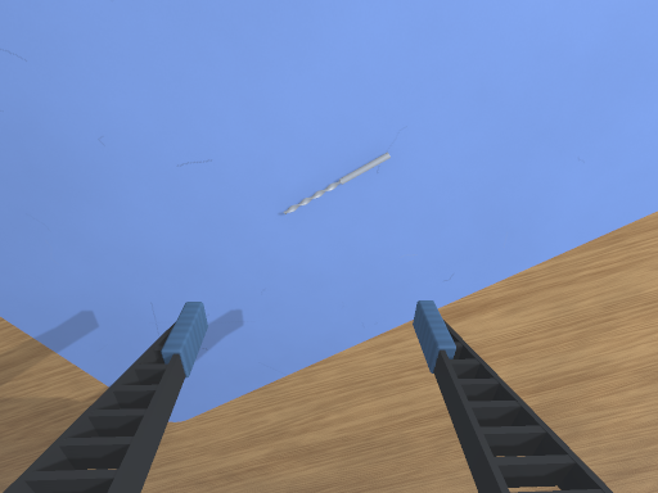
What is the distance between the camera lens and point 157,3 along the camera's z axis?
12.4 centimetres

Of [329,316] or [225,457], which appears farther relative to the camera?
[225,457]

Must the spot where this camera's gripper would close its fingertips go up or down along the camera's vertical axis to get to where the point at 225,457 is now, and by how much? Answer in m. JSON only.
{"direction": "down", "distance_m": 0.161}

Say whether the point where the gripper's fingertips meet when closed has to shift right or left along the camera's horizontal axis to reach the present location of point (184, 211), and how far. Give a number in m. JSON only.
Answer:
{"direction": "left", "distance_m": 0.067}

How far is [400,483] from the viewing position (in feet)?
1.072

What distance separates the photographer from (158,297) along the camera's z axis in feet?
0.638

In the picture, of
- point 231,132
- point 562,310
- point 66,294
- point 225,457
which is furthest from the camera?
point 225,457

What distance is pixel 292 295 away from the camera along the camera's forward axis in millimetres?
199

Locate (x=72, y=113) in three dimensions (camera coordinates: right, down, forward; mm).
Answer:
(-110, -57, 142)

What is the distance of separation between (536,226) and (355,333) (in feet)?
0.406

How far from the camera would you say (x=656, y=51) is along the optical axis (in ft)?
0.461

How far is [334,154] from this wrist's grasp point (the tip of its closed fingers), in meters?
0.078

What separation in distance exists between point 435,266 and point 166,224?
14.9 centimetres

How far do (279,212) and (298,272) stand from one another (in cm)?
3.9

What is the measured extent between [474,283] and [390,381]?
0.100 metres

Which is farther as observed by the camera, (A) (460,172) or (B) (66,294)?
(B) (66,294)

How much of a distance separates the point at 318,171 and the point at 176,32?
0.078 meters

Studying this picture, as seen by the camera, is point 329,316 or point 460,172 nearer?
point 460,172

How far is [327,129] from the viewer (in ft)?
0.493

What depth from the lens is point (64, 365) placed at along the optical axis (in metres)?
0.220

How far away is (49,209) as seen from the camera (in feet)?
0.537

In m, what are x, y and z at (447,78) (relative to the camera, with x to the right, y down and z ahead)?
(0.051, -0.072, 0.142)

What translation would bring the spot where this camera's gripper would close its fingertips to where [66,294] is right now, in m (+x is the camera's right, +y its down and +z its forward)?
(-0.146, 0.004, 0.073)

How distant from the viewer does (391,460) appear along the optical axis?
30.3cm

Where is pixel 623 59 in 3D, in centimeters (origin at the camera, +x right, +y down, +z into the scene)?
(12.6, -8.0, 14.1)

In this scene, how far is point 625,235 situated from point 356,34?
0.608ft

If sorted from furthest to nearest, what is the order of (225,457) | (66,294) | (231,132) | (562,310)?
(225,457), (562,310), (66,294), (231,132)
